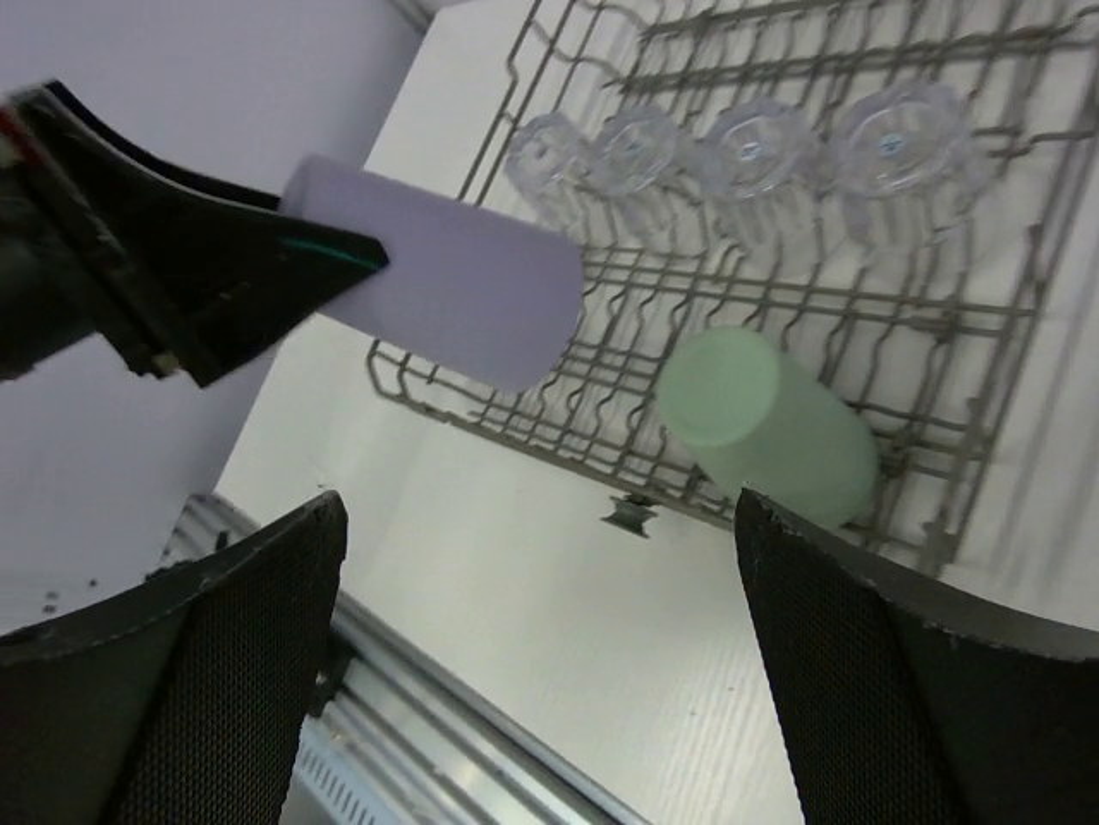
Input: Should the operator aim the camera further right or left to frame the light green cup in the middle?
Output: right
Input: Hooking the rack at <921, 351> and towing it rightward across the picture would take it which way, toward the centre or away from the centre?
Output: away from the centre
